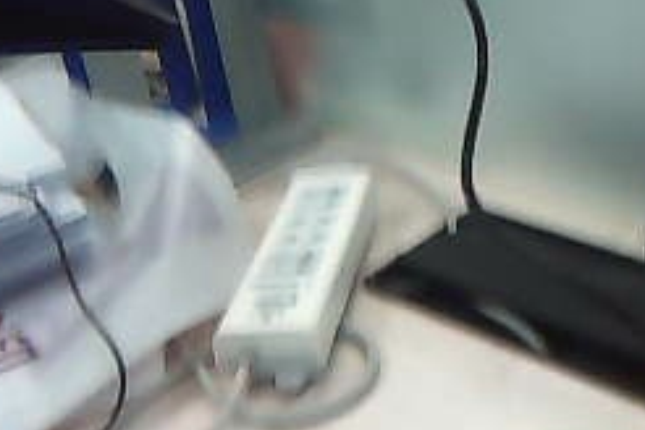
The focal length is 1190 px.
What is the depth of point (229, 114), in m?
0.949
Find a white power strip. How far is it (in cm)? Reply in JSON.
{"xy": [281, 321], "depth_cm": 64.5}
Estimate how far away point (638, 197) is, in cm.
76.8
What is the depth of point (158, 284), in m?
0.683
